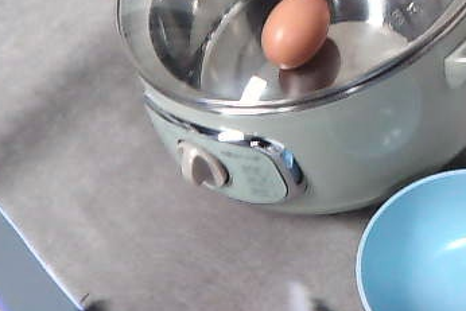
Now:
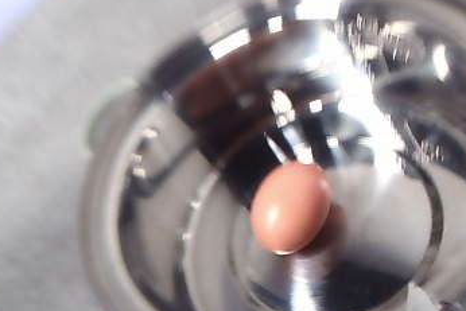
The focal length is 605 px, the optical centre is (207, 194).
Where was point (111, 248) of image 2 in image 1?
[146, 40]
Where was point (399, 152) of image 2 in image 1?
out of view
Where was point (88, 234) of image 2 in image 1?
[127, 28]
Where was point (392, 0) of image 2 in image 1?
out of view
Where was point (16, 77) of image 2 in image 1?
out of view
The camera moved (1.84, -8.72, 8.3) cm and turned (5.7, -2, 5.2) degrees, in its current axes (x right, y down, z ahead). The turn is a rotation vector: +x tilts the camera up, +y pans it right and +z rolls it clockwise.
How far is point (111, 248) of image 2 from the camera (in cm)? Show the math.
Same point in image 1: (146, 40)
Lens distortion: small
Corrected for the turn = (146, 40) rotated by (-5.7, 2, -5.2) degrees = (158, 108)
Disparity in y = 108 - 248 = -140 px
Pixels from centre = 108 - 194 = -86 px
Depth = (focal length · move down - pixels from centre · move ahead) / disparity = (605 · (-8.72) - (-86) · 8.3) / (-140) = (-5275.6 - (-713.8)) / (-140) = -4561.8 / (-140) = 32.6 cm
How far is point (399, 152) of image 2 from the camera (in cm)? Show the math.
Same point in image 1: out of view, so can't triangulate
Depth by eye ≈ 36.0 cm
